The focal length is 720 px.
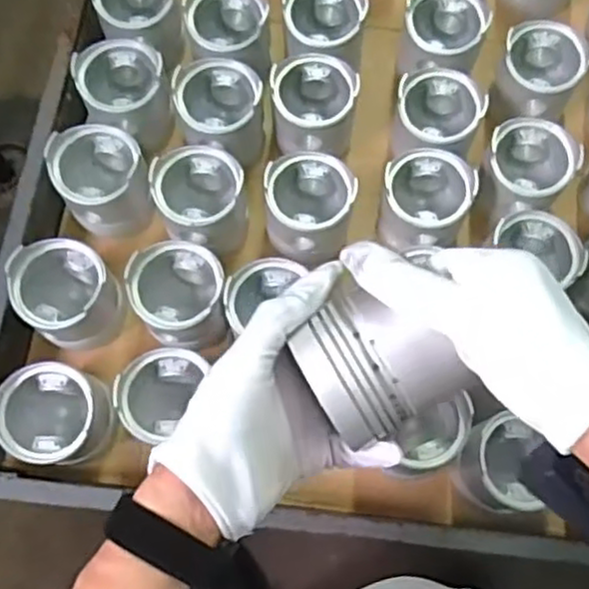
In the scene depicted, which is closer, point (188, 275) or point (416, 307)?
point (416, 307)

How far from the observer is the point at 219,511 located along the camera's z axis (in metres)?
0.353

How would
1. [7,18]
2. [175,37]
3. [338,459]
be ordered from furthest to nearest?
[7,18]
[175,37]
[338,459]

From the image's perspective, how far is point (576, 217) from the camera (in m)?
0.751

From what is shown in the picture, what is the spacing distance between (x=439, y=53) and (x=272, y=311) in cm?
45.7

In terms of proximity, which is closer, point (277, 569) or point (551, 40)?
point (551, 40)

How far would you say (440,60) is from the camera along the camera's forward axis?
729 millimetres

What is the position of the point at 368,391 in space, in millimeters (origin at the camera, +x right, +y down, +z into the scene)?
(39, 51, 374)

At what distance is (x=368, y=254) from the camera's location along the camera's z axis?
1.211 feet

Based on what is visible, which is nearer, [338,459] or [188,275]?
[338,459]

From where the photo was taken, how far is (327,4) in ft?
2.505

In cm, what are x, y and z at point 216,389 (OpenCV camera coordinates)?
(-4.0, 4.9, 37.0)

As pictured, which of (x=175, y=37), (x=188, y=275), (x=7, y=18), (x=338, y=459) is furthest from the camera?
(x=7, y=18)

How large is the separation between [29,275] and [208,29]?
1.067ft

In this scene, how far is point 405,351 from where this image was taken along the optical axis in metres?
0.368

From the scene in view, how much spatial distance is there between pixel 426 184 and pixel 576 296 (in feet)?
0.592

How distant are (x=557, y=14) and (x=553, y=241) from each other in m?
0.307

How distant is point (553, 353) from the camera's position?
1.102 feet

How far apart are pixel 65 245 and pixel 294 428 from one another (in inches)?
13.71

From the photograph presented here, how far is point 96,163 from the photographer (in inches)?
28.93

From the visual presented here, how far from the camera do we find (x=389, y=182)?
26.42 inches

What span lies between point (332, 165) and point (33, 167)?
0.949 ft

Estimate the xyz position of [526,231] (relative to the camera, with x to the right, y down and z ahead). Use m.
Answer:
(0.220, -0.060, 0.674)
